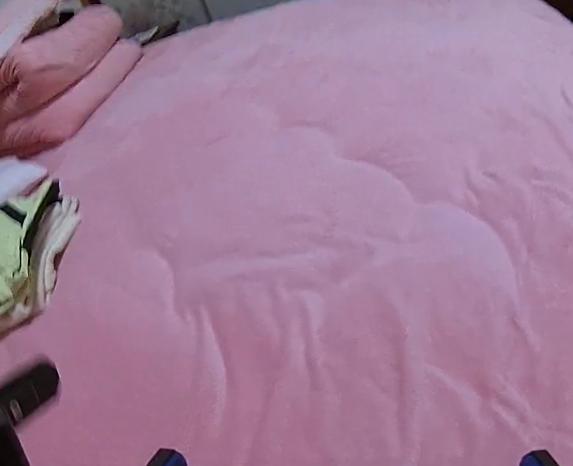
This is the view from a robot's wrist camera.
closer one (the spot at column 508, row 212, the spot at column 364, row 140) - The spot at column 508, row 212
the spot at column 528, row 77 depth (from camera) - 656 mm
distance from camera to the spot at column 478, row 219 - 453 mm
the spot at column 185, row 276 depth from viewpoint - 542 mm
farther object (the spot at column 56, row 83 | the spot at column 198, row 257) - The spot at column 56, row 83
